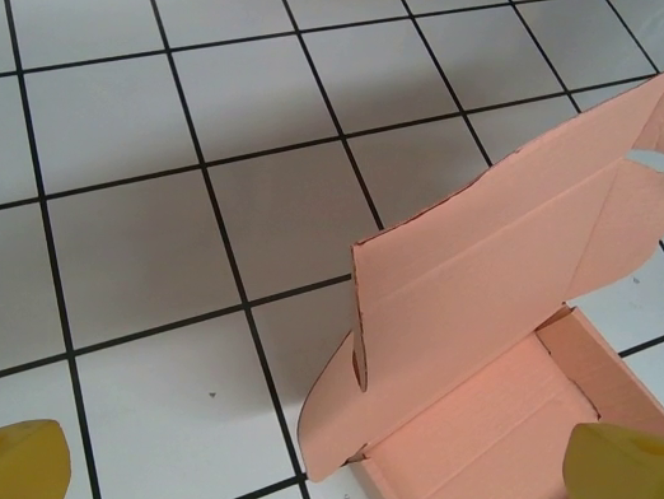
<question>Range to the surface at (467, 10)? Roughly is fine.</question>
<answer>44 centimetres</answer>
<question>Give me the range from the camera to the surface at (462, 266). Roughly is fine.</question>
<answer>18 centimetres</answer>
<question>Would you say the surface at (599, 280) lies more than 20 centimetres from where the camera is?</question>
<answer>Yes</answer>
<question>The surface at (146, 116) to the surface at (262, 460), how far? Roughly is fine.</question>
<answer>23 centimetres</answer>
